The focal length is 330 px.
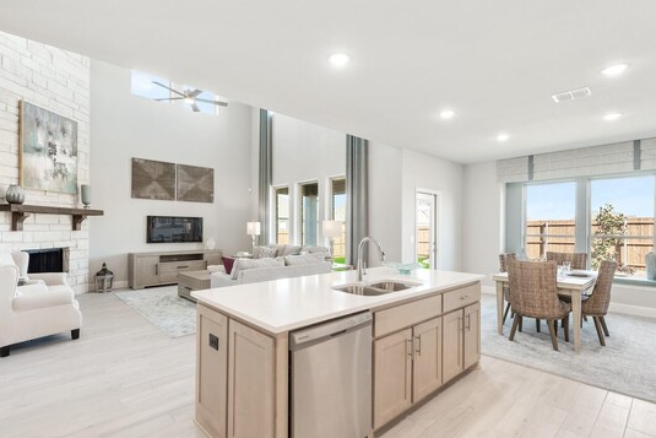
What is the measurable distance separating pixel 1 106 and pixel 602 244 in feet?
30.7

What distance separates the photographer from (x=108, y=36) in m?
2.44

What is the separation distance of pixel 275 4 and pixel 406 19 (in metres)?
0.83

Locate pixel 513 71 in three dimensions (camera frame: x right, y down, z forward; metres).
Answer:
(1.58, -1.25, 2.86)

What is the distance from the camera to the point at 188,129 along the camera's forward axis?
8190mm

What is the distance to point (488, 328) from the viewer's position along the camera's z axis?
13.5 feet

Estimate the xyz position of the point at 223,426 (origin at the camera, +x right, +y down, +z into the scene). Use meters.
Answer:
(-0.59, 1.18, 1.86)

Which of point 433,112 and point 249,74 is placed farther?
point 433,112

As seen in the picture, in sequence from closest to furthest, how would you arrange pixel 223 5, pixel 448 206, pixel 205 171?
1. pixel 223 5
2. pixel 448 206
3. pixel 205 171

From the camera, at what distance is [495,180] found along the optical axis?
6.45 m

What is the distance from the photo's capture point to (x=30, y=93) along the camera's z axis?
5.32 metres

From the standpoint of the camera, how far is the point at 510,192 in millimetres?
6478

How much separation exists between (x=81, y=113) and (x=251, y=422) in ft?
22.4

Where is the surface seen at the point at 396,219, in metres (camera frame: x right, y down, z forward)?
(1.19, 0.01, 5.71)

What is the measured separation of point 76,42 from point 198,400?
268cm

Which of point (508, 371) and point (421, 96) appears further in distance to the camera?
point (421, 96)

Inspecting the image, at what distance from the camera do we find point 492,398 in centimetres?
247

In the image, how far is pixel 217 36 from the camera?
8.00 ft

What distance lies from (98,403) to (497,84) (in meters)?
4.22

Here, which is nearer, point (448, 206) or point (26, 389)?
point (26, 389)

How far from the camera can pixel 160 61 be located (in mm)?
2818

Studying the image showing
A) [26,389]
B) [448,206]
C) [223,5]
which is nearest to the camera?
[223,5]

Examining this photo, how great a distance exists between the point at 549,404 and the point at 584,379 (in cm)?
65
